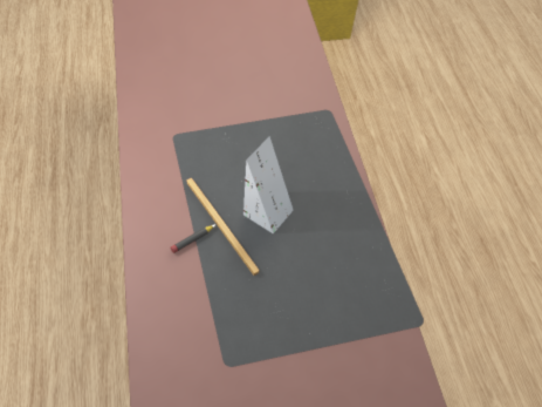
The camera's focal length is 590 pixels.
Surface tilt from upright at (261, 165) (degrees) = 23 degrees
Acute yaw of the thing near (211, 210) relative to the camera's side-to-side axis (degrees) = 56 degrees
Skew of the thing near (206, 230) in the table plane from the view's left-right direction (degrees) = 38 degrees
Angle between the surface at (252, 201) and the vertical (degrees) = 0 degrees
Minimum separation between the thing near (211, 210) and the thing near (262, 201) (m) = 0.05 m
